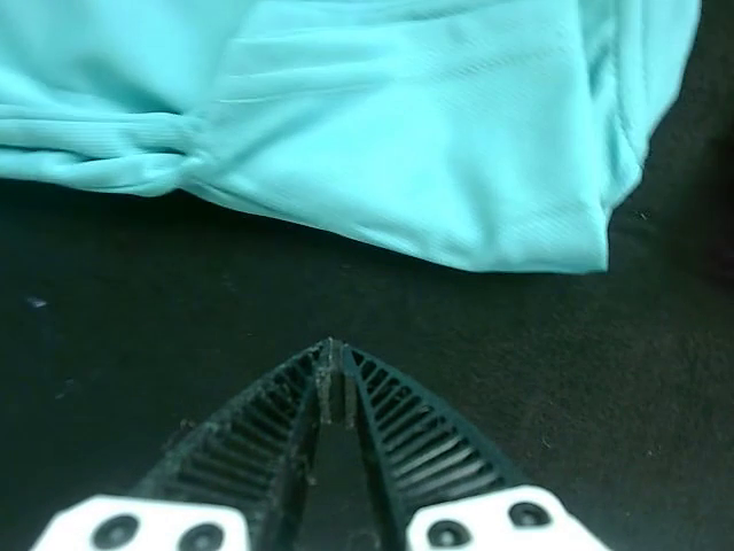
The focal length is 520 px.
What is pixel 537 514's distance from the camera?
0.078 m

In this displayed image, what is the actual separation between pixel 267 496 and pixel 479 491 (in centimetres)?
3.4

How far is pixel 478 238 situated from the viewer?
173 millimetres

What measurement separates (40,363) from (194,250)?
7.2 cm

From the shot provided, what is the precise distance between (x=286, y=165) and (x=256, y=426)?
0.327 feet

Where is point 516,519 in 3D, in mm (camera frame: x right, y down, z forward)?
(23, 37, 77)

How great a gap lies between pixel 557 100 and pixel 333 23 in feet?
0.251

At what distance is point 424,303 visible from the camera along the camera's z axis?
194mm

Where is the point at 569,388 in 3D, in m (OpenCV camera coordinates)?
(0.078, 0.045, 0.197)

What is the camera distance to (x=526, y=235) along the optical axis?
16.8 cm

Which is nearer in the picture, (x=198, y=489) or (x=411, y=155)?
(x=198, y=489)

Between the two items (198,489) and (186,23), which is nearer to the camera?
(198,489)

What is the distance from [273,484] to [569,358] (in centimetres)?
14.4

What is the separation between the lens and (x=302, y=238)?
194 mm

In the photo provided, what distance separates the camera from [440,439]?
0.095 metres

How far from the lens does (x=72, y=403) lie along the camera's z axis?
7.75 inches

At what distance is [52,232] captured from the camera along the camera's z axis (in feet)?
0.635

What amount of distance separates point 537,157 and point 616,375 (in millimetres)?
90

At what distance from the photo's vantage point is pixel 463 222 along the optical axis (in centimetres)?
17.4

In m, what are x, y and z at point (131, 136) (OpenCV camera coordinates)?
(-0.077, -0.044, 0.175)

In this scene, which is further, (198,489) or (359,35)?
(359,35)
